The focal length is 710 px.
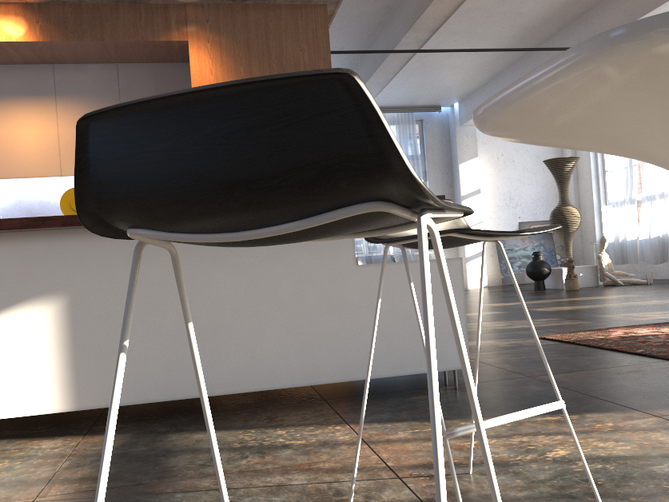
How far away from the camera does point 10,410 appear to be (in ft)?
10.2

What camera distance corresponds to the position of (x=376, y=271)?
11.2ft

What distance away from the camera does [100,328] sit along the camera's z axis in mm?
3179

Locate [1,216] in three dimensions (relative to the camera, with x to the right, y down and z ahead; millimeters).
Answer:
(-2703, -280, 5848)

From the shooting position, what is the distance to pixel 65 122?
5.74 metres

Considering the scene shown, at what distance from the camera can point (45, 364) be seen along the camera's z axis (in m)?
3.13

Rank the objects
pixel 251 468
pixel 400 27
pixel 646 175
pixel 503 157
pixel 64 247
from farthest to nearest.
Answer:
1. pixel 503 157
2. pixel 646 175
3. pixel 400 27
4. pixel 64 247
5. pixel 251 468

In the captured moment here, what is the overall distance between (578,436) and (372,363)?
1163mm

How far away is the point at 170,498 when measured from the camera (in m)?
2.12

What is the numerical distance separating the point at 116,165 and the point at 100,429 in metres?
2.78

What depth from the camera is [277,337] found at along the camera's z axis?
3.32m

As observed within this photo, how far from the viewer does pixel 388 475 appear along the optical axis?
2.17 metres

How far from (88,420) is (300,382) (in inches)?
42.0

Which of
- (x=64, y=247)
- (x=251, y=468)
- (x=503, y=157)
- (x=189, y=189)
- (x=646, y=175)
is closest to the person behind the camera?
(x=189, y=189)

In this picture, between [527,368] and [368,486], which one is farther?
[527,368]

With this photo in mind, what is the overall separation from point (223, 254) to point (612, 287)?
32.0ft

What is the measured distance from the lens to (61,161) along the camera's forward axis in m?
5.72

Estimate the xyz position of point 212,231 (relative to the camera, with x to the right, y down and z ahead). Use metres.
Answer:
(-0.12, -0.02, 0.72)

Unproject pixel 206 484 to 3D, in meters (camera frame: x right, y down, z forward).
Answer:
(-0.40, 0.74, 2.23)

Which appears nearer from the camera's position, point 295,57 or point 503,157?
point 295,57

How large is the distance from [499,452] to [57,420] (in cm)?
227

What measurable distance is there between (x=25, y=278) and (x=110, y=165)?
266 cm
